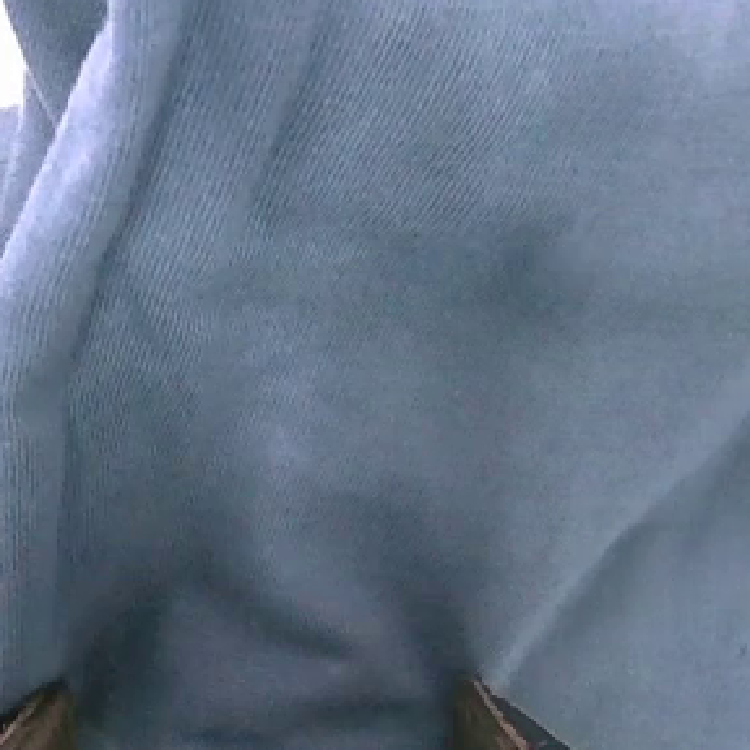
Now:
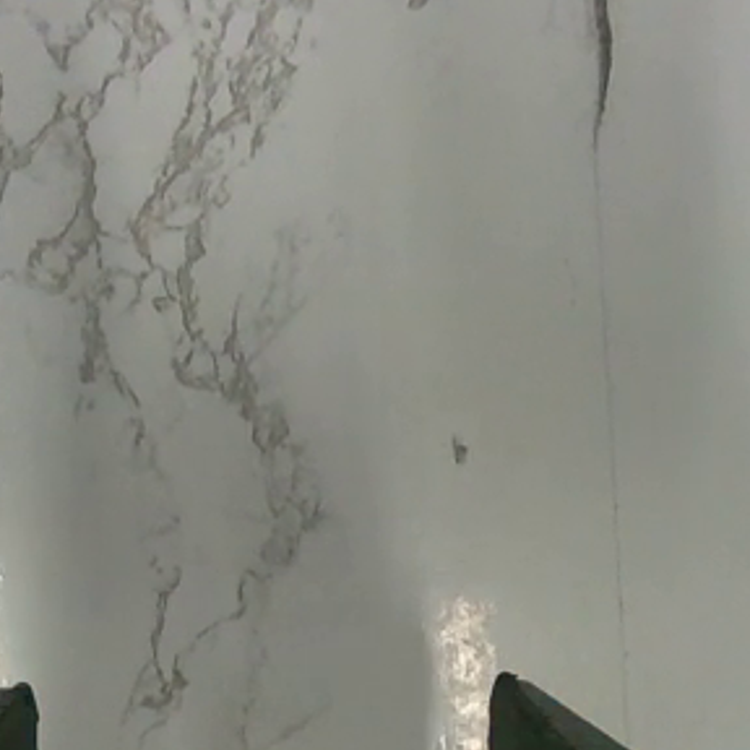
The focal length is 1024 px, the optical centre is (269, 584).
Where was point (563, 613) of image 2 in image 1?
out of view
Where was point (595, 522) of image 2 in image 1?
out of view
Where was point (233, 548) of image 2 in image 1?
out of view
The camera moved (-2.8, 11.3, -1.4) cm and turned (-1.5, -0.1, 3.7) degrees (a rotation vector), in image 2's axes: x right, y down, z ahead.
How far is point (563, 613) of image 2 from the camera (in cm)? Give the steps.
Match in image 1: out of view, so can't triangulate
Estimated depth ≈ 18.0 cm
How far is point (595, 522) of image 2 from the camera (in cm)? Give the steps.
Match in image 1: out of view, so can't triangulate
Estimated depth ≈ 18.0 cm
